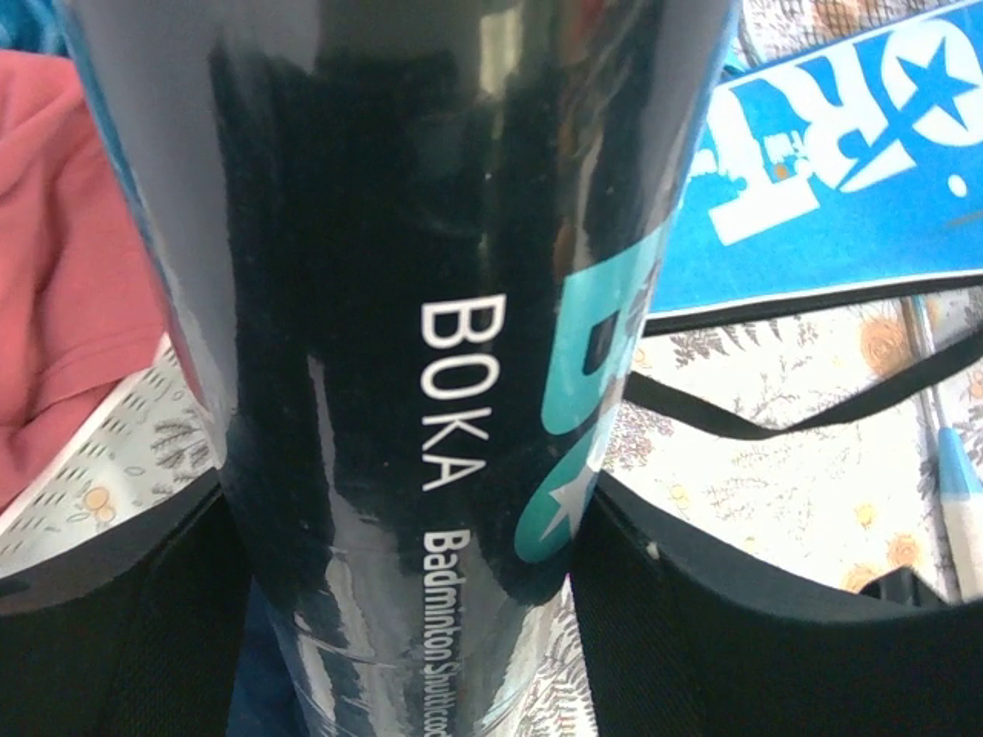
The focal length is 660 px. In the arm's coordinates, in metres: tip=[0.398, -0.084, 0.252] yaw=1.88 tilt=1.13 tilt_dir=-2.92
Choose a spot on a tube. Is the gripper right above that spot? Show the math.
Tube: at (400, 161)
Going straight down, the gripper lands at: (414, 458)
Error right in the picture ≈ -0.020 m
Error up in the picture ≈ 0.010 m
Picture right, in the arm's axes = (cos(yaw), sin(yaw)) = (cos(1.88), sin(1.88)) = (-0.304, 0.953)
Picture up, in the arm's axes = (-sin(yaw), cos(yaw)) = (-0.953, -0.304)
Move = error right · picture right + error up · picture up = -0.020 · (-0.304, 0.953) + 0.010 · (-0.953, -0.304) = (-0.003, -0.022) m
Goal = tip + move = (0.398, -0.084) + (-0.003, -0.022) = (0.395, -0.106) m
Distance to move = √((-0.003)² + (-0.022)²) = 0.022 m
Lined up (within 0.02 m)? 0.022 ≥ 0.02, so no
